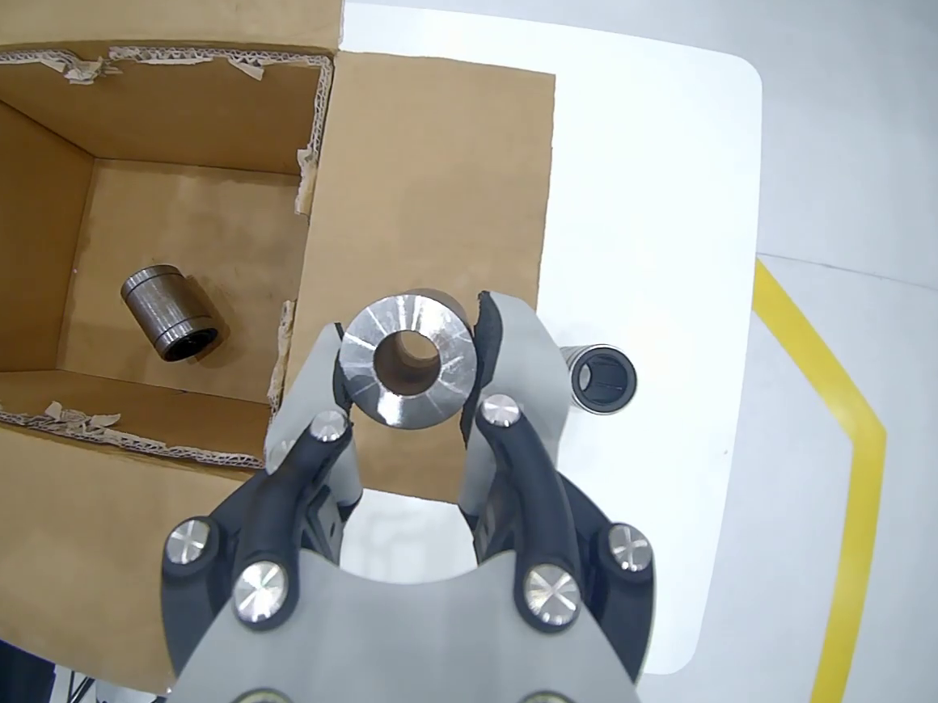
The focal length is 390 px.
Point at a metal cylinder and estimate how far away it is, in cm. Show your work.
Position in the image: (158, 296)
Endpoints: (142, 269), (196, 353)
Size in pixels = √((196 - 142)² + (353 - 269)²) = 100 px
Physical size ≈ 8.3 cm
Distance = focal length · physical size / size in pixels = 390 · 8.3 / 100 = 32.4 cm
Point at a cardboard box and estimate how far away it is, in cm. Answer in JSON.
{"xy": [140, 92], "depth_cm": 25.6}
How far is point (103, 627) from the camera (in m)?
0.188
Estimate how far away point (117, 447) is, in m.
0.205
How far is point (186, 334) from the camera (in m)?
0.312
